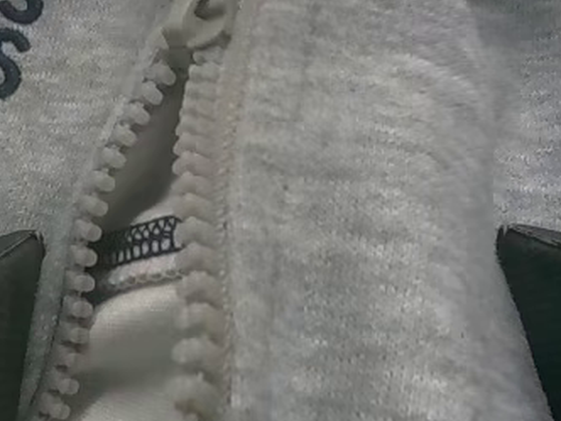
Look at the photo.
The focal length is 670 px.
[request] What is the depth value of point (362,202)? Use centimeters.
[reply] 8.6 cm
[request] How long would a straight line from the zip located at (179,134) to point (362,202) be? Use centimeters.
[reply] 2.6 cm
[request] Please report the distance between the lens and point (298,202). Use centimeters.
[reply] 8.7 cm
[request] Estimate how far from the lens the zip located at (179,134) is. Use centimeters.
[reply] 9.2 cm
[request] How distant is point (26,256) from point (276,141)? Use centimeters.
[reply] 3.7 cm
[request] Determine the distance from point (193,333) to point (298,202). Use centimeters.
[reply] 2.2 cm
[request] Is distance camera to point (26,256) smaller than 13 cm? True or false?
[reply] true
